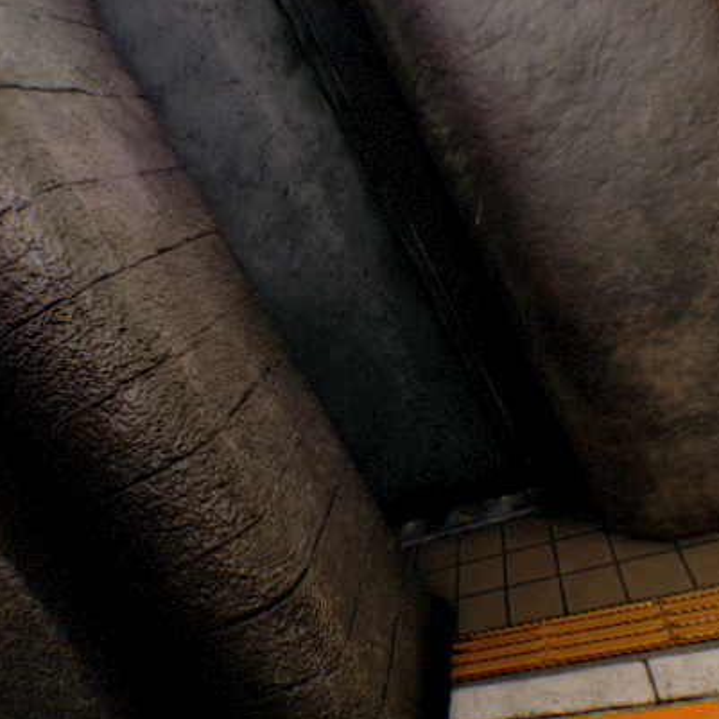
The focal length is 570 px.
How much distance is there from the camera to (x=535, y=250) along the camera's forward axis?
3190mm

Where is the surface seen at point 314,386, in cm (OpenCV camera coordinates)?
(-39, 22, 468)

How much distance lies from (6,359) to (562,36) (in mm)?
2912

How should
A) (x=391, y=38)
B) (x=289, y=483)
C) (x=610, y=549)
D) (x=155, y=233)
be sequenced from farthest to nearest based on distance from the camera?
(x=610, y=549) → (x=391, y=38) → (x=289, y=483) → (x=155, y=233)

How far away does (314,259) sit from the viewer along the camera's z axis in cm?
430

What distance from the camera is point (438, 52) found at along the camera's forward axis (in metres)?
2.93

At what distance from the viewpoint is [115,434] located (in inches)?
90.9

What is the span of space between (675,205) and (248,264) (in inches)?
110

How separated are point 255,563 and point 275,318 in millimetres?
2364

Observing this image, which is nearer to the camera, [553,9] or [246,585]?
[246,585]

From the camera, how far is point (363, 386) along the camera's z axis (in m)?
4.61

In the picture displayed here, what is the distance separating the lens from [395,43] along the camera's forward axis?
3.03 meters

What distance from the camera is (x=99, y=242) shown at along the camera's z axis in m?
2.23

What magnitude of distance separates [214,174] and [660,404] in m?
3.30

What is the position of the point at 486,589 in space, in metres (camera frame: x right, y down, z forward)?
(0.83, 1.54, 3.98)

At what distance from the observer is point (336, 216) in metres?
4.16

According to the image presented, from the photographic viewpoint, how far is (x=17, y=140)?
6.75 feet

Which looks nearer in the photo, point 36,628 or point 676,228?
point 36,628

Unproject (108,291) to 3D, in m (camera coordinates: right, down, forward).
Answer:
(-1.02, -0.27, 2.21)

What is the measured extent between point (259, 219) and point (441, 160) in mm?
1585

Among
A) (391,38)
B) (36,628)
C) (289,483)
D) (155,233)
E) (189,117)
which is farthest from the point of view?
(189,117)

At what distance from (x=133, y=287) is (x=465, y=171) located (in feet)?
6.15

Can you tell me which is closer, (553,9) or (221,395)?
(221,395)
